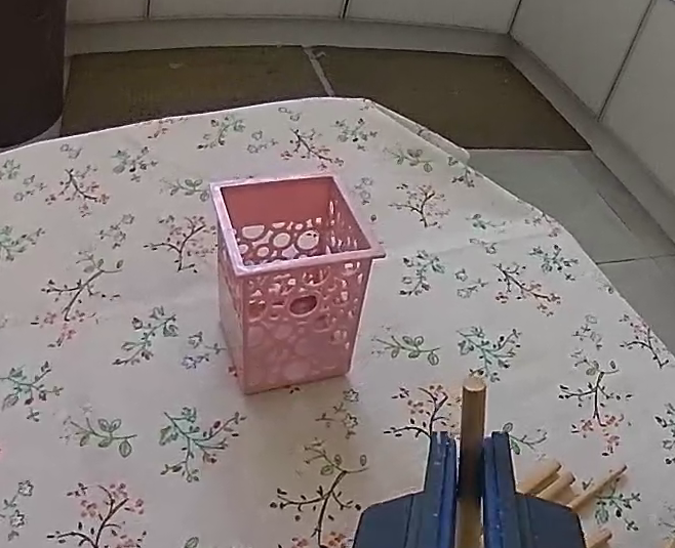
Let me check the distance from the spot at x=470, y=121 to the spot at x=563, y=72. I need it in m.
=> 0.237
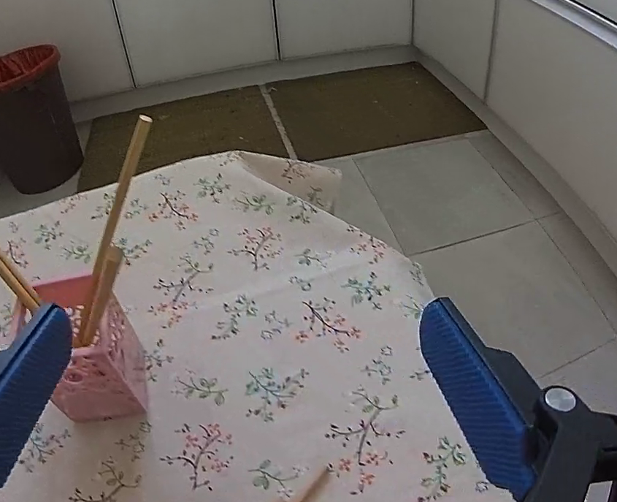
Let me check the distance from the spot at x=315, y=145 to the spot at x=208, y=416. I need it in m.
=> 0.786
